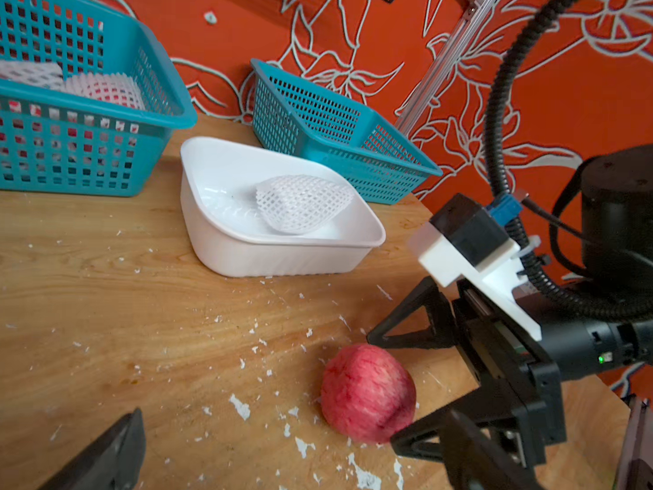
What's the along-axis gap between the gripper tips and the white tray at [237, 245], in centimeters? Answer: 18.1 cm more.
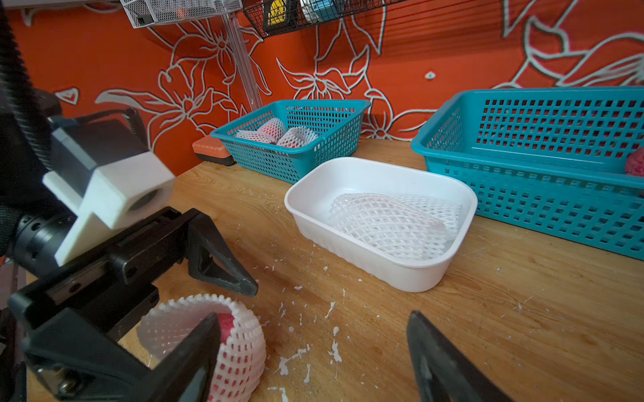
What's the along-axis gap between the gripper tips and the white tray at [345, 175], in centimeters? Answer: 34.9 cm more.
